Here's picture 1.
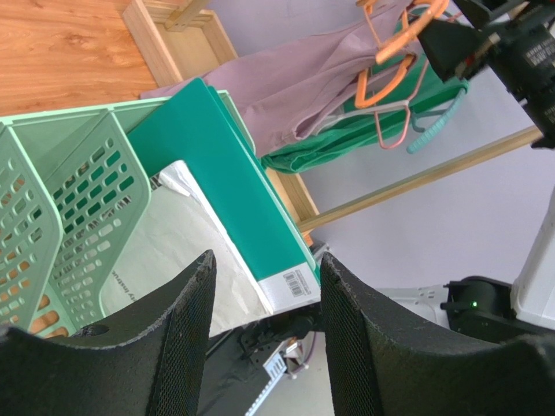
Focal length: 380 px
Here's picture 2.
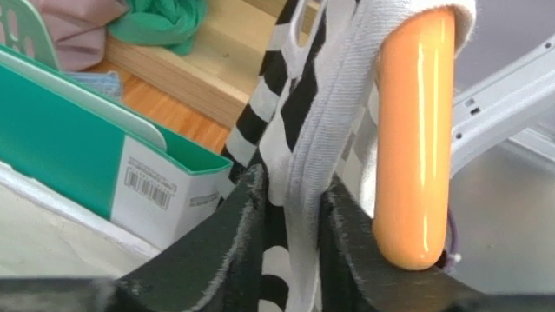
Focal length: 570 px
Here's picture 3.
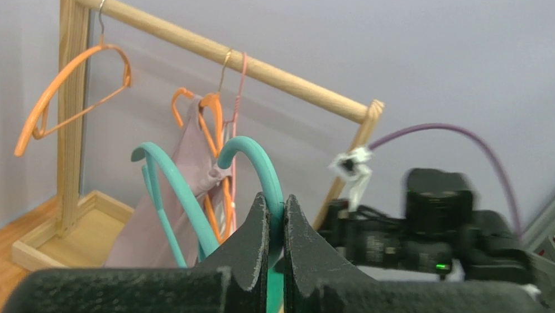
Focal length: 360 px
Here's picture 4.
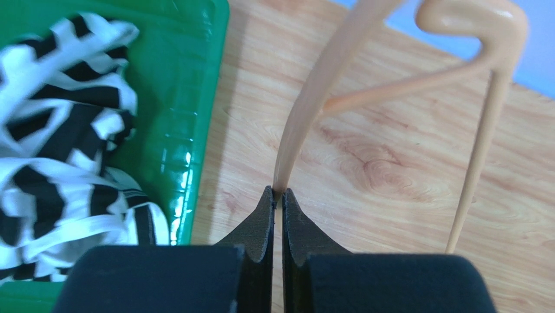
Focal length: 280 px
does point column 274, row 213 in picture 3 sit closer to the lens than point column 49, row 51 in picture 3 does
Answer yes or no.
yes
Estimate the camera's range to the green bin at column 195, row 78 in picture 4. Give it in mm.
289
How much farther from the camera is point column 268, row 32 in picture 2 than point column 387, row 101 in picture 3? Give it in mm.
115
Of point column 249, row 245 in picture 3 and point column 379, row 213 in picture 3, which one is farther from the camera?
point column 379, row 213 in picture 3
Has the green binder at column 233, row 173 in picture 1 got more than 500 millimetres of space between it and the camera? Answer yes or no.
no
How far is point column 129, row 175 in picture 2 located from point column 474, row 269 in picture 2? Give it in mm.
492
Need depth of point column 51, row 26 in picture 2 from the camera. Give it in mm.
624
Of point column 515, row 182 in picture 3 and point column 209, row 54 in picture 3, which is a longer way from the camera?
point column 515, row 182 in picture 3
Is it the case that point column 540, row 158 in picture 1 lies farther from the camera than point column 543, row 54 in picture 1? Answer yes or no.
yes
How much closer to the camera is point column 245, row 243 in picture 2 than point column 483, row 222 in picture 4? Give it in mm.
247
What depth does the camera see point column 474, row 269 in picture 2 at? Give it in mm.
649
